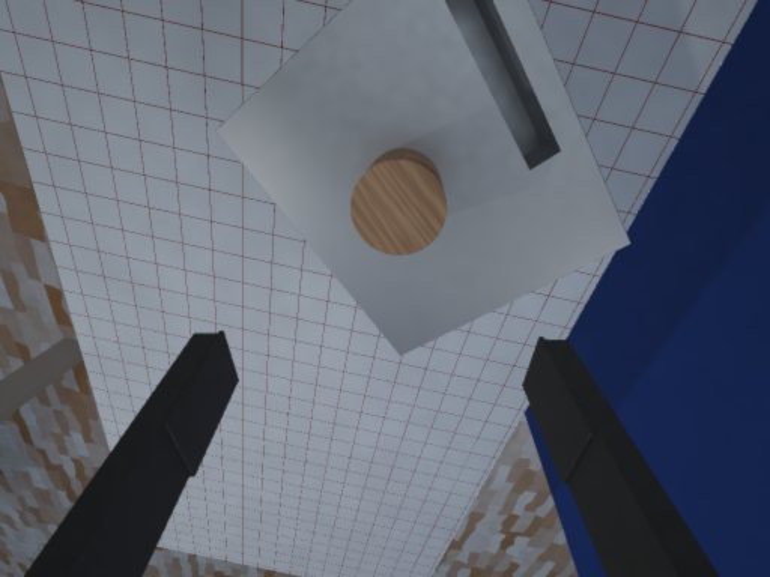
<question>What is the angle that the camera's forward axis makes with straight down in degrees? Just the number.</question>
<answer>29</answer>
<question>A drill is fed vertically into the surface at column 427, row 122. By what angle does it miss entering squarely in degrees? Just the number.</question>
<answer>0</answer>
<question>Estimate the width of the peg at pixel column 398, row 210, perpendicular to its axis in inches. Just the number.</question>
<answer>2</answer>
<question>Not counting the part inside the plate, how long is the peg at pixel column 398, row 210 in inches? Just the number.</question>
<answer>2</answer>
